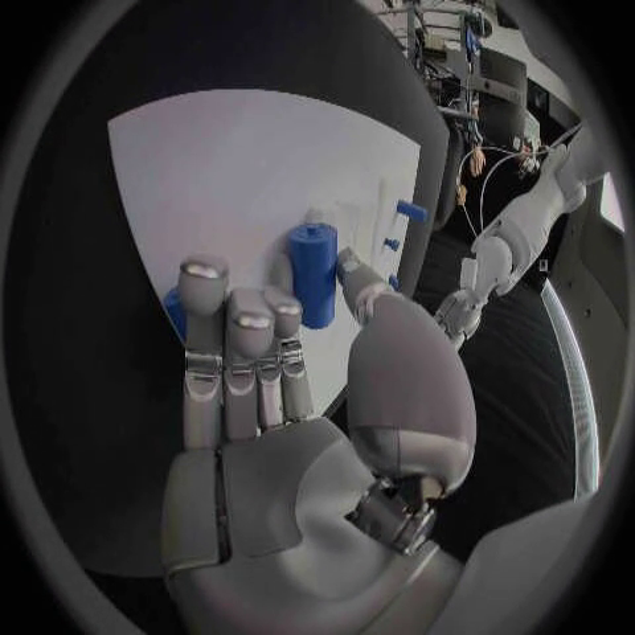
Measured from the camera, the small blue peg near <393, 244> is 220 mm away.
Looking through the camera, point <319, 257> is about 107 mm away.
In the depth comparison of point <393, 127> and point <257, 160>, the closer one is point <257, 160>.
